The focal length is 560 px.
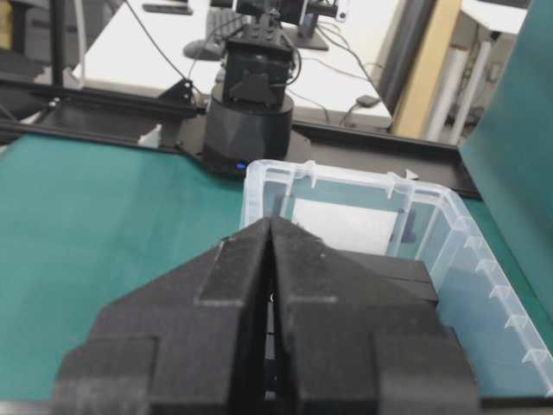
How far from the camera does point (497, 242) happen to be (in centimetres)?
76.4

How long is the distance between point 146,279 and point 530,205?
48.3cm

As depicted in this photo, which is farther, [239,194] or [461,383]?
[239,194]

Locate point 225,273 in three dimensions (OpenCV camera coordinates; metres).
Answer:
(-0.008, 0.010, 0.097)

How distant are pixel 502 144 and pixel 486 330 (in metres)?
0.474

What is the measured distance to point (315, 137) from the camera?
3.134 ft

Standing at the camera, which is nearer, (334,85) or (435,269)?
(435,269)

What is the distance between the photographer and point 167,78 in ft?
3.719

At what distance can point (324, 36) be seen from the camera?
1646 mm

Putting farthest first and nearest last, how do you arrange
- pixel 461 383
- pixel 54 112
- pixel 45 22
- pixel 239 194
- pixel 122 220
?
pixel 45 22 → pixel 54 112 → pixel 239 194 → pixel 122 220 → pixel 461 383

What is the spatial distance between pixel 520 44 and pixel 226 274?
2.705 feet

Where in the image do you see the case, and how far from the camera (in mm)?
(484, 260), 431 mm

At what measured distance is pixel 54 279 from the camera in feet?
1.812

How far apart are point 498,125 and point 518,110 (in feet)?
0.193

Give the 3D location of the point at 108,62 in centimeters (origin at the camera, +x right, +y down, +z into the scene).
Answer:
(-33.9, -31.6, 115.8)

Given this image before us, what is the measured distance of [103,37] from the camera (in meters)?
1.300

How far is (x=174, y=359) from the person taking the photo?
71 millimetres

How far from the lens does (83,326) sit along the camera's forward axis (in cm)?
50.4
